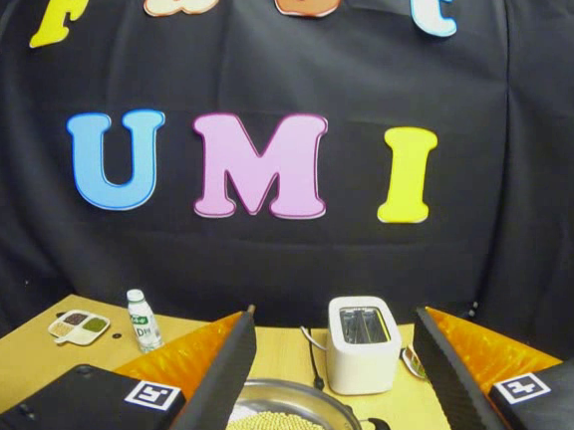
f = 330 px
Operator: Tell me how far into the scene the point at (324, 36) sits, measured from the camera.
Robot: 77.7 cm
Operator: Tell me how far into the scene the point at (110, 132) sits, measured from the camera.
Robot: 75.6 cm
Operator: Tell me how far into the scene the point at (304, 376) sits, measured from the camera.
Robot: 60.7 cm
Operator: Tell me how far into the scene the point at (216, 43) sits, measured from the camera.
Robot: 77.8 cm
Operator: Tell me how far into the scene the point at (410, 189) sits, measured from the camera.
Robot: 88.4 cm
Operator: Tell me how far into the scene the point at (412, 125) sits, measured from the camera.
Robot: 84.9 cm
Operator: What is the distance between the point at (410, 189) and the point at (362, 97), measured point to point?
Robot: 33.7 cm
Operator: Find the distance between the point at (362, 97) and the camera.
Robot: 82.4 cm
